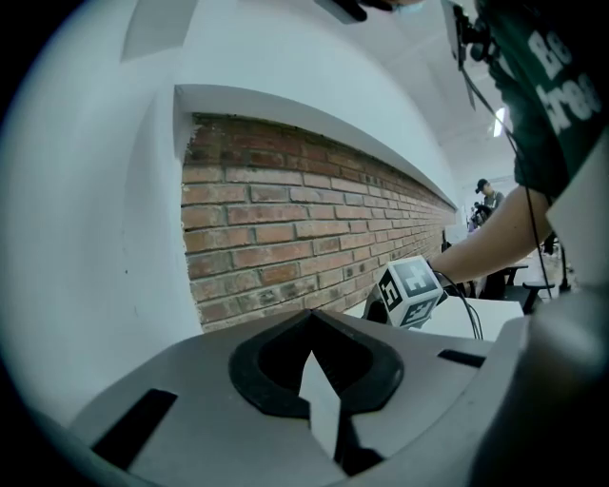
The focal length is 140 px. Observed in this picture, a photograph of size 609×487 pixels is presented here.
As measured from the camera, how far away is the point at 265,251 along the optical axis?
38.5 cm

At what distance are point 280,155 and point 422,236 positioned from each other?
1257mm

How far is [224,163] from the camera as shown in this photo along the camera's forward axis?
13.22 inches

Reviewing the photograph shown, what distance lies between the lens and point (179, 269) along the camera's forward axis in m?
0.259

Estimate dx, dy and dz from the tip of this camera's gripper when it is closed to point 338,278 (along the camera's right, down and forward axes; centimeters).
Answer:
(10.8, 8.1, 40.2)

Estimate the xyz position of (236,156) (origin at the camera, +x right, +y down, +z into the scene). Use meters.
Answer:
(-0.201, -0.245, 0.352)

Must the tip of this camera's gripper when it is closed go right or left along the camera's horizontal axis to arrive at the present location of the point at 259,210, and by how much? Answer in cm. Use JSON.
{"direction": "left", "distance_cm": 14.0}

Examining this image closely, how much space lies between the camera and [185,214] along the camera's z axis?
28.6 cm

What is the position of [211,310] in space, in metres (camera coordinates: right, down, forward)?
(-0.239, 0.173, 0.302)

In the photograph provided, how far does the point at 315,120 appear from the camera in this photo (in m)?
0.375

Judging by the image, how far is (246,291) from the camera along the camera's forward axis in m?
0.352

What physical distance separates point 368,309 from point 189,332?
1.272 ft

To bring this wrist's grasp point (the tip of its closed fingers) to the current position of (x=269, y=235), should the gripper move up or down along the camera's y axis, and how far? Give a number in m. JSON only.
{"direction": "up", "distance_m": 0.071}

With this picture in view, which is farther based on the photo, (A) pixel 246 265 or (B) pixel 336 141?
(B) pixel 336 141

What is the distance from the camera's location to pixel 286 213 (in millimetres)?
425

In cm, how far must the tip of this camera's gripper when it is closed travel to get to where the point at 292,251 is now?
32.1

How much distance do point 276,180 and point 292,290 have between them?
33.9 cm

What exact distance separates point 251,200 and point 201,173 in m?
0.155

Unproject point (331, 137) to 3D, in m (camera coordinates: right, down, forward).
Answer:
(0.097, -0.406, 0.482)

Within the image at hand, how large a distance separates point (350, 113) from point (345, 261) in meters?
0.549

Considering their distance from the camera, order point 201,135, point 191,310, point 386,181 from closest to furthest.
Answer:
point 191,310 → point 201,135 → point 386,181

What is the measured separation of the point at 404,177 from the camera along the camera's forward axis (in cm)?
90.9

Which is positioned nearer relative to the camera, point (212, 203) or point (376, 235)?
point (212, 203)

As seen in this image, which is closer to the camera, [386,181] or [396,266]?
[396,266]

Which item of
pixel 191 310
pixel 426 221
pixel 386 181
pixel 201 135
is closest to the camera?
pixel 191 310

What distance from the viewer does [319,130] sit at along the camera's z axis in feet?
1.420

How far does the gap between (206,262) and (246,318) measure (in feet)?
0.598
